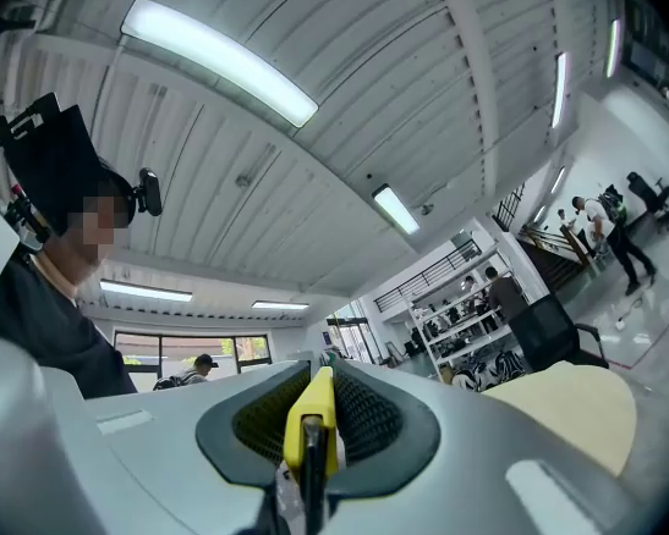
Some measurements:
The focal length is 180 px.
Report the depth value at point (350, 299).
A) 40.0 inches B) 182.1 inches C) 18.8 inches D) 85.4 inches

B

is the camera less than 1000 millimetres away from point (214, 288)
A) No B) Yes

A

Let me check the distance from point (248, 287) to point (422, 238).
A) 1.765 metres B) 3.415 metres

B

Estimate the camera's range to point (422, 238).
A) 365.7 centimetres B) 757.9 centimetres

A

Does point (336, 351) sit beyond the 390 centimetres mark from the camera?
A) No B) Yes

B

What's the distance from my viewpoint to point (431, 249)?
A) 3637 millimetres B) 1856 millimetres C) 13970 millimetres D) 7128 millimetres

A

